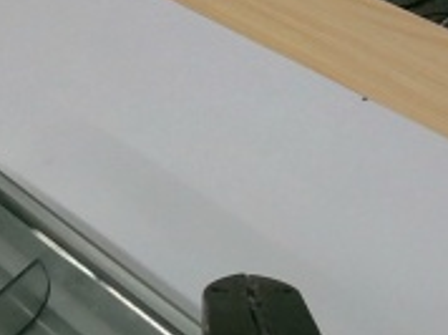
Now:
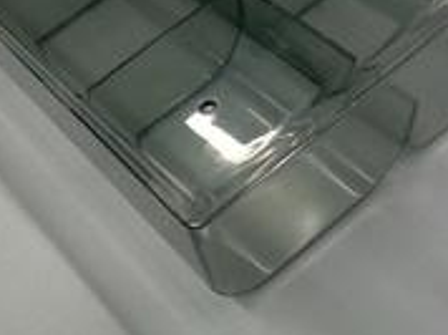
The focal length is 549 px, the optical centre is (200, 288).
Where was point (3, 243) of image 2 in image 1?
out of view
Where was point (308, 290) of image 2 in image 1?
out of view
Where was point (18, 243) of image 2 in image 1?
out of view
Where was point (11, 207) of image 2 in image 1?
out of view
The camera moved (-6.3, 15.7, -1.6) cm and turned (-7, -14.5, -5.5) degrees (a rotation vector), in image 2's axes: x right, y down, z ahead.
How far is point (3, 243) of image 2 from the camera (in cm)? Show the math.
In image 1: out of view, so can't triangulate
Depth by eye ≈ 15.7 cm
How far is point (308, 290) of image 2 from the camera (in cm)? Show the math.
In image 1: out of view, so can't triangulate
Depth by eye ≈ 13.6 cm
